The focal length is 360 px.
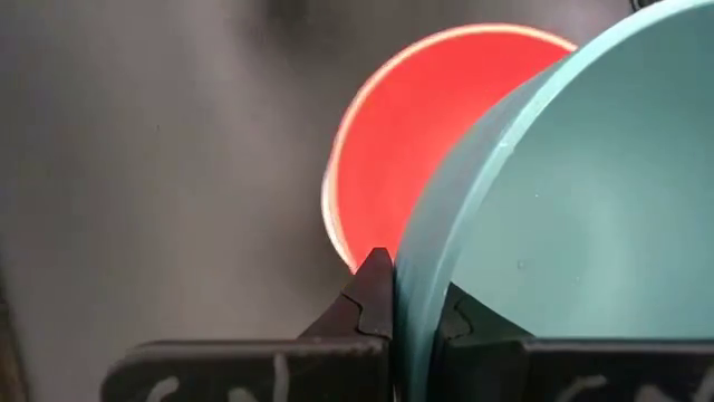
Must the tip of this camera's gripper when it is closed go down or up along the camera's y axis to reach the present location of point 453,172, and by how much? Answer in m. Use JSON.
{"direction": "up", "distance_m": 0.027}

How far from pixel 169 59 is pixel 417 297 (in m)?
0.362

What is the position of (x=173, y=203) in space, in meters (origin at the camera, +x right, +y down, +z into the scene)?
(-0.172, 0.000, 0.331)

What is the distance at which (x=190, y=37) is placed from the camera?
343 millimetres

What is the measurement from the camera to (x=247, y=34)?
35.2 centimetres

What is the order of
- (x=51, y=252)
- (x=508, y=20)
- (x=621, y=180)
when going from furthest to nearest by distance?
(x=508, y=20), (x=51, y=252), (x=621, y=180)

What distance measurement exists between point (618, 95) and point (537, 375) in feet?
0.370

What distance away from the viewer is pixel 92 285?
0.316 metres

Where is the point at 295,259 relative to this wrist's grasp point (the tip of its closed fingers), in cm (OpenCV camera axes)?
(-7.2, 3.3, 23.4)

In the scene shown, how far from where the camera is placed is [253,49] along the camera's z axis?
0.352 metres

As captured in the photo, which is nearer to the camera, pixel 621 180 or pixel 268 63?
pixel 621 180

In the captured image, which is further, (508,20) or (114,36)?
(508,20)

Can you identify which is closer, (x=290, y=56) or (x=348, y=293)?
(x=348, y=293)

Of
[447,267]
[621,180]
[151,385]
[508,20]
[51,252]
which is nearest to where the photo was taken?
[151,385]

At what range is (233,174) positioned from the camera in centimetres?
34.1

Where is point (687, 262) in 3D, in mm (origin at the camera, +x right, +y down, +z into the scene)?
(127, 23, 139)

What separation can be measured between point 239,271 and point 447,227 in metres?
0.299

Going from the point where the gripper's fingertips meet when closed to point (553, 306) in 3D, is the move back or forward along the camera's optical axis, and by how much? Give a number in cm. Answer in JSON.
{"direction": "forward", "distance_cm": 2.9}

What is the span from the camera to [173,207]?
1.085 ft

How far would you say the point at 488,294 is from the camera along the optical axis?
130 millimetres

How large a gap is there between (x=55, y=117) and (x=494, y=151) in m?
0.396

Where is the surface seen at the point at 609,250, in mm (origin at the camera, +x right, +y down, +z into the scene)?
(97, 18, 139)

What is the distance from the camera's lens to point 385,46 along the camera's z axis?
14.69 inches

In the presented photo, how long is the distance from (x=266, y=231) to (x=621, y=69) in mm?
296

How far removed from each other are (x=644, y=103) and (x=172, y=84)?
35.8 centimetres

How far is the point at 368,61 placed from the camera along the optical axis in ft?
1.211

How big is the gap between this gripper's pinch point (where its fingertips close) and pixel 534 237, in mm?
58
